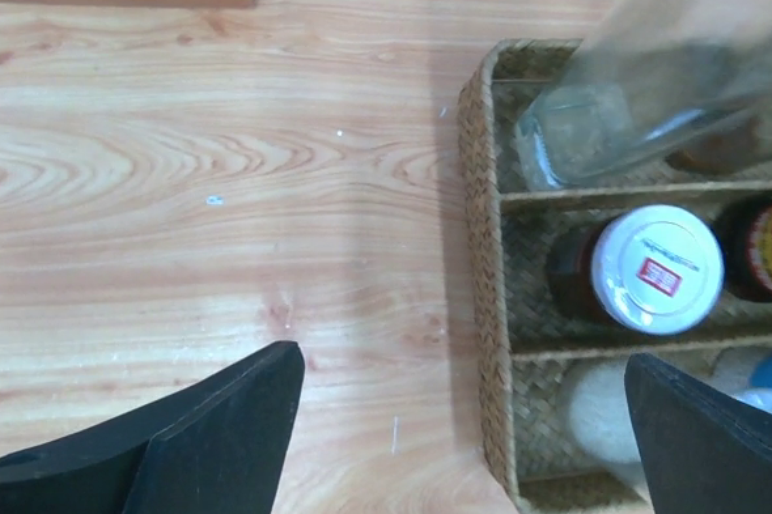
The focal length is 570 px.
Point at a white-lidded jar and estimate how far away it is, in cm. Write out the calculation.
Position in the image: (632, 264)
Edges: (619, 217), (654, 333)
Span in pixels = √((654 - 619)² + (333 - 217)²) = 121 px
Real span ≈ 5.7 cm
Depth = focal length · real span / span in pixels = 570 · 5.7 / 121 = 26.9 cm
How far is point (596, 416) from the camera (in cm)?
32.7
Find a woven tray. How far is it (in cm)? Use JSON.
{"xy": [563, 493], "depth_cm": 32.3}
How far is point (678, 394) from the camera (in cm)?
11.4
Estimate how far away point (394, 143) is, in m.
0.344
